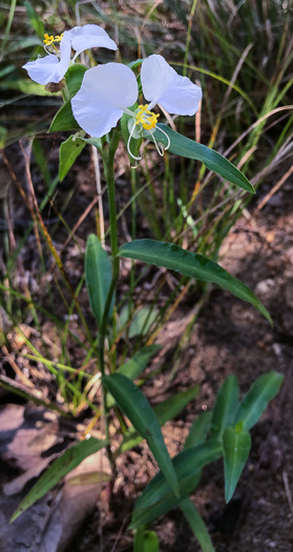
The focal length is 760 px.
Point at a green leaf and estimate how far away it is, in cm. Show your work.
Location: (189, 267)
Edge pixels: (124, 244), (270, 317)
Span in pixels = sqrt((270 - 124)**2 + (317 - 244)**2) = 163 px
Actual span ~ 7.5 cm
Depth = focal length * actual span / span in pixels = 760 * 7.5 / 163 = 35.0 cm
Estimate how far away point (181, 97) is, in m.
0.303
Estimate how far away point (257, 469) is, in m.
0.467
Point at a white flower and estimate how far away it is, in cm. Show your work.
Location: (124, 93)
Edge pixels: (71, 105), (201, 88)
Span in pixels = sqrt((201 - 71)**2 + (105 - 88)**2) = 131 px
Actual span ~ 5.0 cm
Depth = focal length * actual span / span in pixels = 760 * 5.0 / 131 = 29.0 cm
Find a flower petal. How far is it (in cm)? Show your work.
Location: (104, 98)
Edge pixels: (84, 129), (125, 65)
Span in pixels = sqrt((125 - 84)**2 + (129 - 65)**2) = 76 px
Actual span ~ 2.9 cm
Depth = focal length * actual span / span in pixels = 760 * 2.9 / 76 = 29.0 cm
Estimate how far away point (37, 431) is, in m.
0.471
